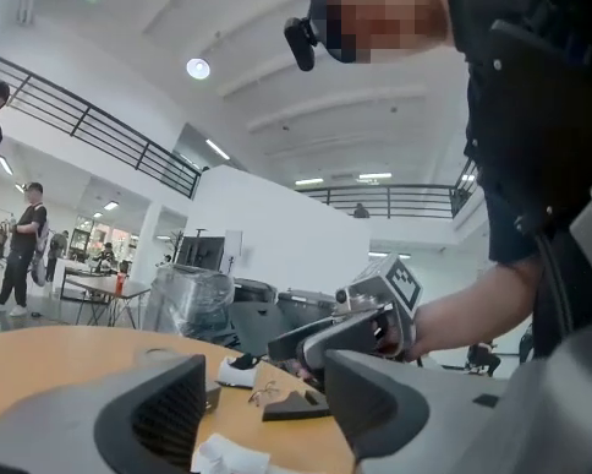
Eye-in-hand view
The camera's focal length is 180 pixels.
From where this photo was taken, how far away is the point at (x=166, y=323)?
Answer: 55 inches or so.
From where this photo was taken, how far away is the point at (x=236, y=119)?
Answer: 293 inches or so.
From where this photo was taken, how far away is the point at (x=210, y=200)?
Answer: 205 inches or so.
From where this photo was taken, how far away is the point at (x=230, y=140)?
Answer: 291 inches or so.
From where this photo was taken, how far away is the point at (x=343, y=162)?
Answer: 354 inches or so.
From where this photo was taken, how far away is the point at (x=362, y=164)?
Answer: 350 inches or so.
